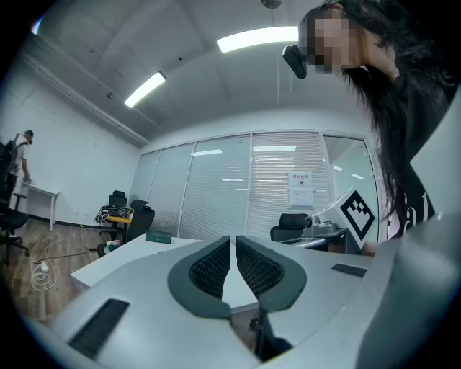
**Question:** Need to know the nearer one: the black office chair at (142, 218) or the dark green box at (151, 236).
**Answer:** The dark green box

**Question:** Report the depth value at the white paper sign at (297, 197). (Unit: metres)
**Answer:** 1.218 meters

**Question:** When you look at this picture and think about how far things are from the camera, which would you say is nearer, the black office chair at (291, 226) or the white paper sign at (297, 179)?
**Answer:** The black office chair

